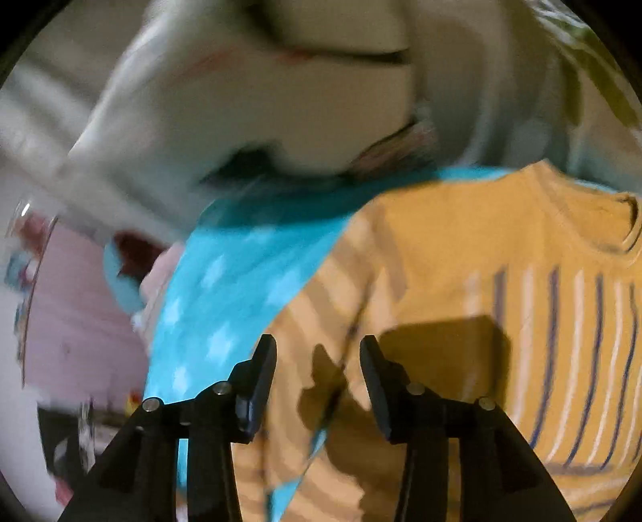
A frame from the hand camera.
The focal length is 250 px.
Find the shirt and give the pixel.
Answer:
(461,261)
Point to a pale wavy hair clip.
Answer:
Not found.
